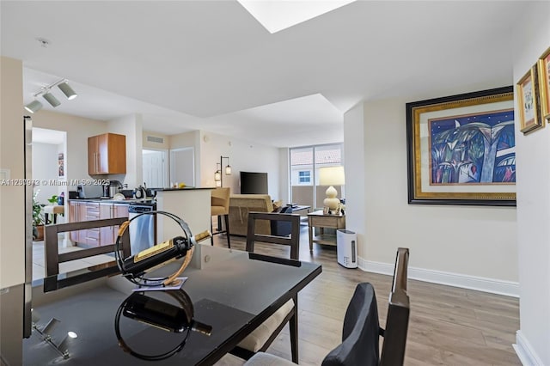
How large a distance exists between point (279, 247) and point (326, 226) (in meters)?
1.00

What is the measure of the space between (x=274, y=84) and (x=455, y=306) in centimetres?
280

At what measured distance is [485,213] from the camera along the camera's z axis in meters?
2.73

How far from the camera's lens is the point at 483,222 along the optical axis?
108 inches

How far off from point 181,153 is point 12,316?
623 centimetres

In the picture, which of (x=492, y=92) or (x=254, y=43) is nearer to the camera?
(x=254, y=43)

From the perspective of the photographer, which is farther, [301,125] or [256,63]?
[301,125]

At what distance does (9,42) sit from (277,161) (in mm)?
7635

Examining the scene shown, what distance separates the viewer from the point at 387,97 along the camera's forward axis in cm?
317

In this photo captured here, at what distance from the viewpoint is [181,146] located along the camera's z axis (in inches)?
260

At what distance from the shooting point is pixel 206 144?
647 cm

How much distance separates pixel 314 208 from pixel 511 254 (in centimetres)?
624

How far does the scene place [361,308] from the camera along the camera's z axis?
0.63 m

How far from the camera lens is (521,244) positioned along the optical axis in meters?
1.70

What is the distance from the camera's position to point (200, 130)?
623 centimetres

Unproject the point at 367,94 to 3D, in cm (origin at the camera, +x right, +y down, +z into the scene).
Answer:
(112, -106, 308)

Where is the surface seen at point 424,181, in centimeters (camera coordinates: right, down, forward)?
(176, -2, 301)

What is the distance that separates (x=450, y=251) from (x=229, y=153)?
5647mm

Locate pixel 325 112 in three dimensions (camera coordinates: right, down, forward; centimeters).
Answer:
(96, -136, 487)

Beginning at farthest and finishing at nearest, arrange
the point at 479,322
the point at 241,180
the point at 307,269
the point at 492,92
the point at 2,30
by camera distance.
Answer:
the point at 241,180 → the point at 492,92 → the point at 479,322 → the point at 2,30 → the point at 307,269

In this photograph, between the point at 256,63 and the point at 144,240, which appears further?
the point at 144,240

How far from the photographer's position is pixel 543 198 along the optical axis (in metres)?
1.40

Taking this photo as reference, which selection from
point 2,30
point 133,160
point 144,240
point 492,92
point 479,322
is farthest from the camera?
point 133,160
